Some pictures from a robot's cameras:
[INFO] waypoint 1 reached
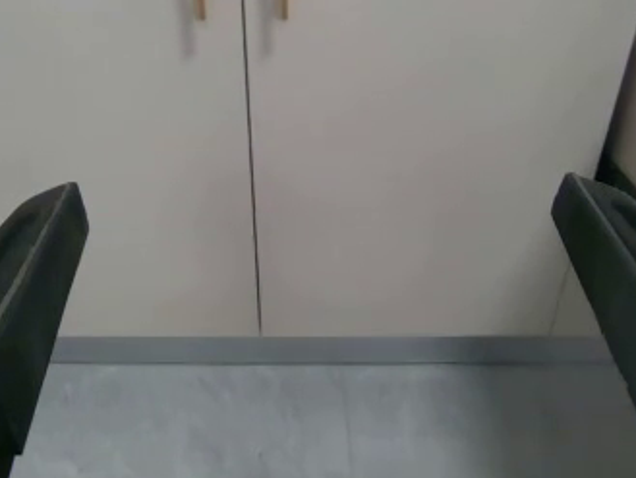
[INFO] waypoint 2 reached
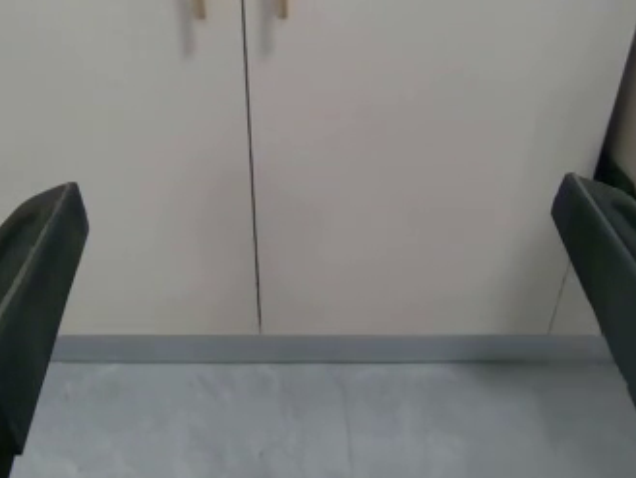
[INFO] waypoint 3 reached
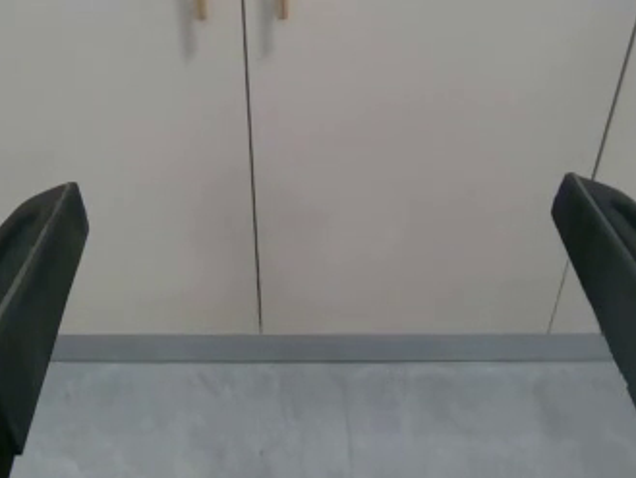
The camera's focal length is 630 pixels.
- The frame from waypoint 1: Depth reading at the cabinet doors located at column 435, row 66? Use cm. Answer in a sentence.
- Measured from the camera, the cabinet doors located at column 435, row 66 are 69.4cm away.
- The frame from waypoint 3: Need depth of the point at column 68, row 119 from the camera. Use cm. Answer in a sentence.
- Looking through the camera, the point at column 68, row 119 is about 70.7cm away.
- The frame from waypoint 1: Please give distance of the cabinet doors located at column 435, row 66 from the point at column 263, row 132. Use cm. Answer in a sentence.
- The direct distance between the cabinet doors located at column 435, row 66 and the point at column 263, row 132 works out to 20.6cm.
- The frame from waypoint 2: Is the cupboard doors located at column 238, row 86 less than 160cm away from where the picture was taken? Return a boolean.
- True
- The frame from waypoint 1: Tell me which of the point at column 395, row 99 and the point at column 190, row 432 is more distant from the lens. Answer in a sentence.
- Comparing the point at column 395, row 99 with the point at column 190, row 432, the object at greater depth is the point at column 190, row 432.
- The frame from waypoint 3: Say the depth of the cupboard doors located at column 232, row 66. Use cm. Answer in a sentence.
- The range from the camera to the cupboard doors located at column 232, row 66 is 68.7cm.
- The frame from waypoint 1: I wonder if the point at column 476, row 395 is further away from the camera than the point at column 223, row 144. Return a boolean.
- True
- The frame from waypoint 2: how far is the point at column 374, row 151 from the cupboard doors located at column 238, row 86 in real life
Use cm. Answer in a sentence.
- The direct distance between the cupboard doors located at column 238, row 86 and the point at column 374, row 151 works out to 17.8cm.
